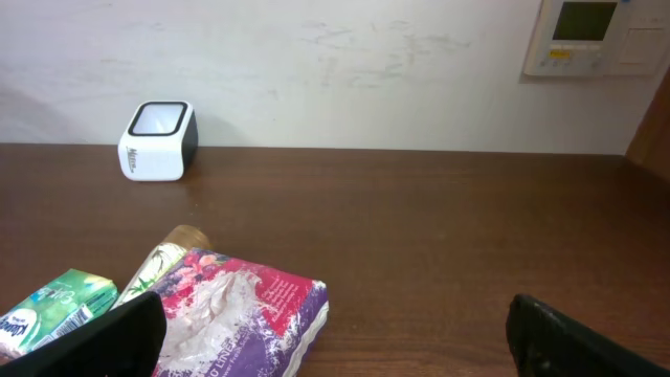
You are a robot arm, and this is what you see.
Distance from the fingertips to the green packet: 27.7 centimeters.
